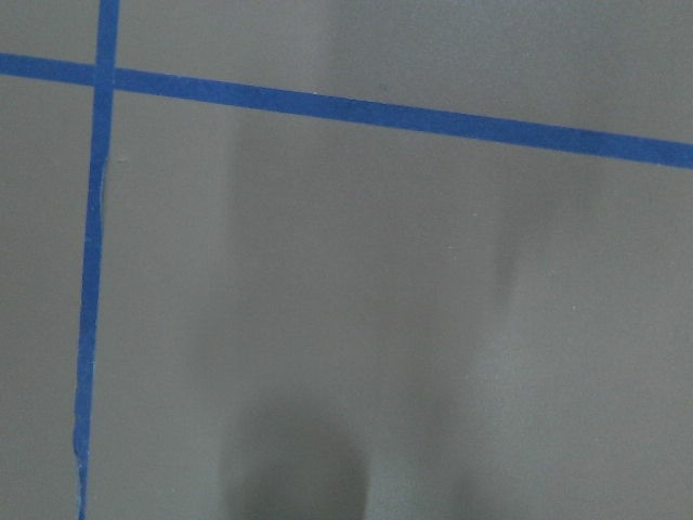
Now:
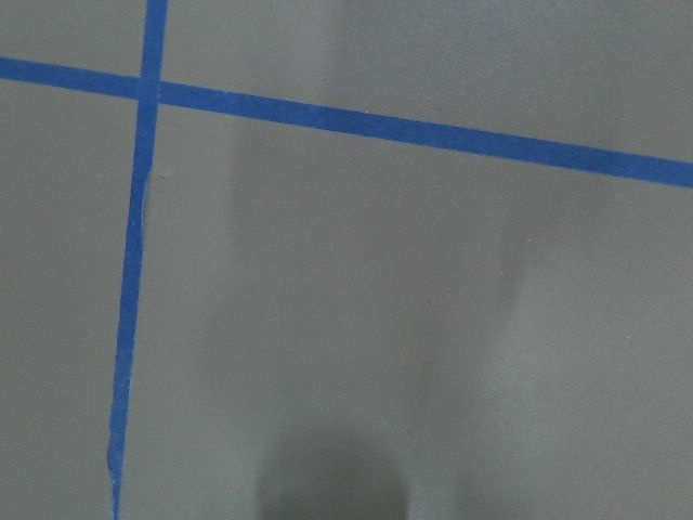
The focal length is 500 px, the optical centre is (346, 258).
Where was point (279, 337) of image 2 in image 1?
[238, 317]
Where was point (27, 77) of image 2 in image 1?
out of view
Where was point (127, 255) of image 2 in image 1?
[87, 239]
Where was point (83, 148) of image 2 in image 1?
[41, 135]
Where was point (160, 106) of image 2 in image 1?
[116, 92]
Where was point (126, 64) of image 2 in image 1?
[80, 52]
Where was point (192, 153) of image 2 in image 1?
[148, 137]
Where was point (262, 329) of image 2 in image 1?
[221, 310]
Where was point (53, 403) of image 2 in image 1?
[18, 389]
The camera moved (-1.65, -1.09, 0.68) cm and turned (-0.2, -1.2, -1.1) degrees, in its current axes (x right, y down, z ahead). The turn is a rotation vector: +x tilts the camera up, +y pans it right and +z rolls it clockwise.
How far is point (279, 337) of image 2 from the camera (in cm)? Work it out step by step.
In image 1: (238, 317)
Lens distortion: small
With the camera's turn undone = (238, 317) rotated by (0.2, 1.2, 1.1) degrees = (248, 313)
Shift in x = 248 - 279 = -31 px
Pixels from centre = 248 - 346 = -98 px
Depth = (focal length * move right - pixels from centre * move ahead) / shift = (500 * (-1.65) - (-98) * 0.68) / (-31) = (-825 - (-66.64)) / (-31) = -758.36 / (-31) = 24.5 cm
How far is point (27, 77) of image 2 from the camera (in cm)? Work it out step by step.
In image 1: out of view, so can't triangulate
Depth by eye ~ 24.2 cm
